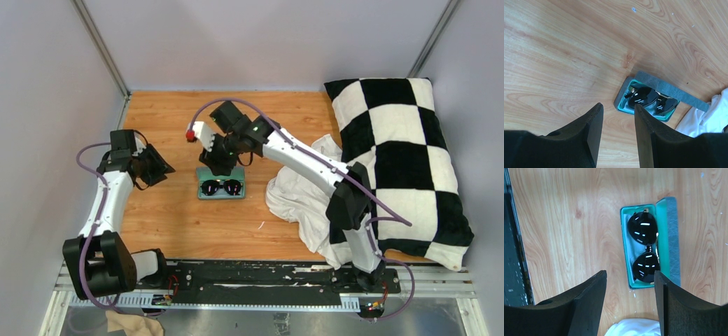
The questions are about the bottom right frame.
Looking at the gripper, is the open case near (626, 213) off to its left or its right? Confirmed: left.
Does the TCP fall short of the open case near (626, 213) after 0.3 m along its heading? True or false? False
